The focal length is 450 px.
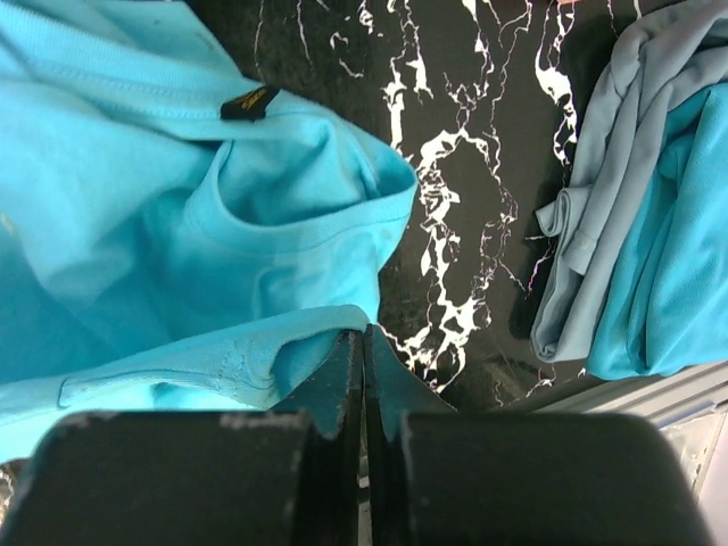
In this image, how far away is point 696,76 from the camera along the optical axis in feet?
0.758

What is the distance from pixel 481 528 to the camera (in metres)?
0.029

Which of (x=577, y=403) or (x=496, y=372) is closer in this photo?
(x=496, y=372)

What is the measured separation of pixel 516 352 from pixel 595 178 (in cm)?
13.4

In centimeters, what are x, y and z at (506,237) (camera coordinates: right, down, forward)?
(8.9, -2.6, 28.7)

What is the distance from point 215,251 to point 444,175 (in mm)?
135

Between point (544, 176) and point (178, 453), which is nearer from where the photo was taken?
point (178, 453)

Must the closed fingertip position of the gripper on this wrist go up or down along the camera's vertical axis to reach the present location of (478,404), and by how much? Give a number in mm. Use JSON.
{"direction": "down", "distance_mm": 77}

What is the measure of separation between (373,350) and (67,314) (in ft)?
0.539

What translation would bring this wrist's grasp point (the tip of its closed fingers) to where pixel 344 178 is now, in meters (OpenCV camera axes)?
(-0.009, -0.063, 0.048)

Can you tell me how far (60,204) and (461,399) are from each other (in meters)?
0.277

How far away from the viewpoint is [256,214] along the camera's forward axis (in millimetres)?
201

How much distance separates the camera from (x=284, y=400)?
0.086 metres

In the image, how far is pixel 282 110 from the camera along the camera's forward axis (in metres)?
0.167

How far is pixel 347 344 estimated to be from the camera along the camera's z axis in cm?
12.3

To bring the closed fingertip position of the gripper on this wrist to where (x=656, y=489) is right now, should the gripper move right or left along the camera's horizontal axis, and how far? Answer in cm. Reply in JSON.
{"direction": "right", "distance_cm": 2.2}

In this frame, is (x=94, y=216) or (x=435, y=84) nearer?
(x=94, y=216)

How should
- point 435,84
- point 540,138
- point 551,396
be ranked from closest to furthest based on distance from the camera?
1. point 435,84
2. point 540,138
3. point 551,396

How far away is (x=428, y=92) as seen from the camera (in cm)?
23.2

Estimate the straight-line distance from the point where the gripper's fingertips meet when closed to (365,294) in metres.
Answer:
0.094

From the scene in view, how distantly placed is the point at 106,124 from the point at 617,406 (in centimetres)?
44.3

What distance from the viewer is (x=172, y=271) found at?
8.04 inches

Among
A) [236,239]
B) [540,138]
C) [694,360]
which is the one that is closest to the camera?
[236,239]

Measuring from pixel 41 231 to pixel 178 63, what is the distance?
77 mm

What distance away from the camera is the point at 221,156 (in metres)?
0.165

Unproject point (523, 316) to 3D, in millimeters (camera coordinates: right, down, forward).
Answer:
(112, 28, 321)

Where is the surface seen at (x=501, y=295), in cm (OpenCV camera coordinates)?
(9.1, 1.2, 30.5)
